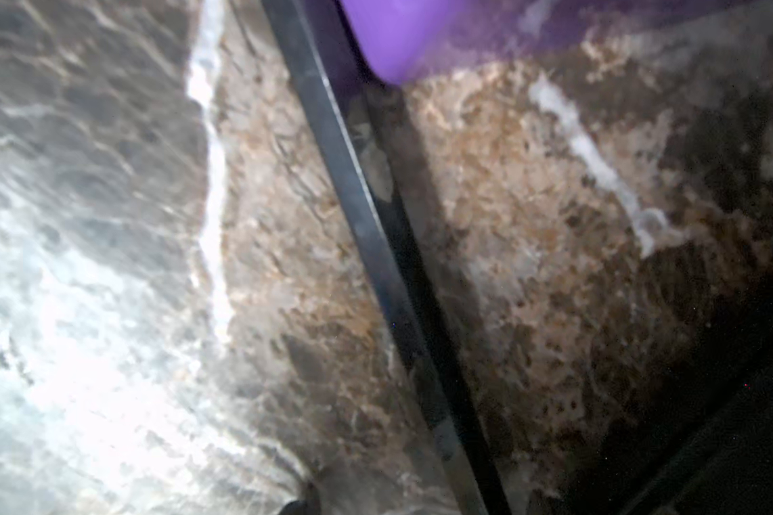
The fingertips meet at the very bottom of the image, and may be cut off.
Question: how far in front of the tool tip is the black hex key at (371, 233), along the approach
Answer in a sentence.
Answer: The fingertips would draw level with the black hex key at (371, 233) after a forward move of 11 mm.

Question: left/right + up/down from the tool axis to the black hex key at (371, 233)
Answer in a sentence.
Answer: For the TCP to aim directly at the black hex key at (371, 233), the required in-plane correction is 9 mm to the left and 55 mm up.

